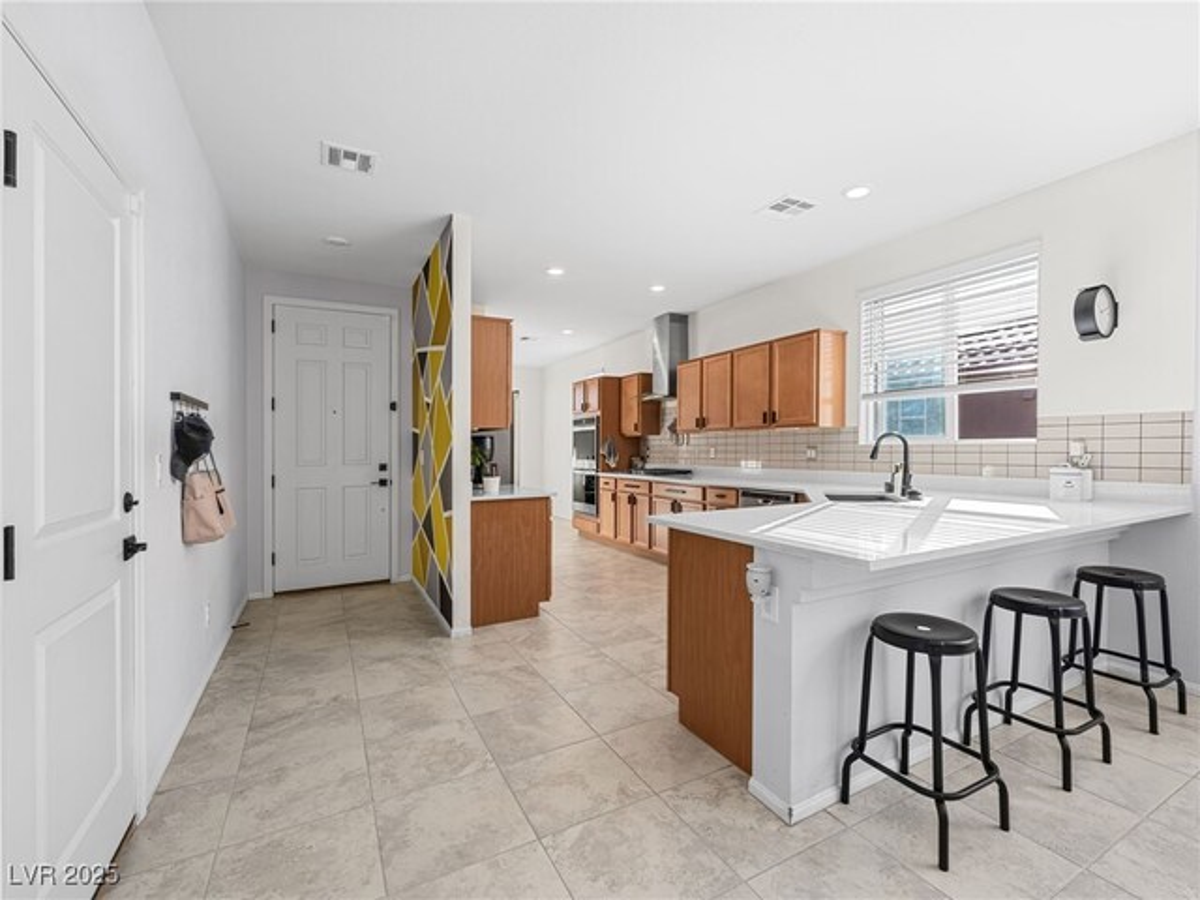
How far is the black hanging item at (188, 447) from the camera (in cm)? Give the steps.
Opposite edges: (184, 413), (180, 482)
Real span ≈ 28.2 cm
Span in the image = sqrt((184 - 180)^2 + (482 - 413)^2) = 69 px
Focal length ≈ 550 px
Distance from the camera = focal length * real span / span in the image = 550 * 28.2 / 69 = 224.8 cm
